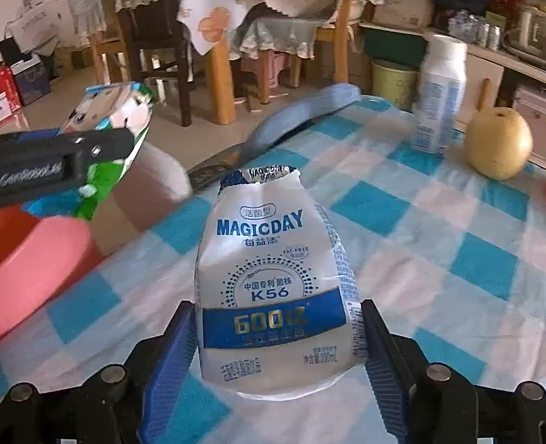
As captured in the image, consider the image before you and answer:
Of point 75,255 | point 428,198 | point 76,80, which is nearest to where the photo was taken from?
point 75,255

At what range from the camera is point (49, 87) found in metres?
2.324

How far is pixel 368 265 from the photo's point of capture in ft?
0.767

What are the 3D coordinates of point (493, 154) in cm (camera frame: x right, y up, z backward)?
(22.7, 7.0, -28.6)

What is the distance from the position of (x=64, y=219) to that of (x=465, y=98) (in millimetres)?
1340

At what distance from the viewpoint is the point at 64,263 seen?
0.233 meters

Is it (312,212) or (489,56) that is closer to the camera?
(312,212)

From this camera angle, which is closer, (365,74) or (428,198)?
(428,198)

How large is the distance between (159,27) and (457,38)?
1176 millimetres

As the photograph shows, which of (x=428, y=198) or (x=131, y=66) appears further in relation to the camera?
(x=131, y=66)

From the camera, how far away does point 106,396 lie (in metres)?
0.064

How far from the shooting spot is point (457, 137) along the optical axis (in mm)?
376

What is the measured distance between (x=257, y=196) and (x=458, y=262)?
18.2 centimetres

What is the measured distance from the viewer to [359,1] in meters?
1.111

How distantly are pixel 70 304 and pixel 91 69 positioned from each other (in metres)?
3.389

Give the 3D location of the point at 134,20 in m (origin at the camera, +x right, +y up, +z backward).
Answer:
(-0.627, 0.902, -1.215)

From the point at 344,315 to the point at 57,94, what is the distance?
3.023 meters

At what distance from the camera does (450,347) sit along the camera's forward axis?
0.179m

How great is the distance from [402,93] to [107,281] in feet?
4.676

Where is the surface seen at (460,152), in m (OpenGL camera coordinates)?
(0.225, 0.083, -0.351)

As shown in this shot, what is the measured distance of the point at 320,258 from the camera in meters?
0.114

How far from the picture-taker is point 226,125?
139.9 cm

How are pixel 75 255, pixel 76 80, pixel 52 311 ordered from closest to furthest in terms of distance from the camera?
pixel 52 311 < pixel 75 255 < pixel 76 80
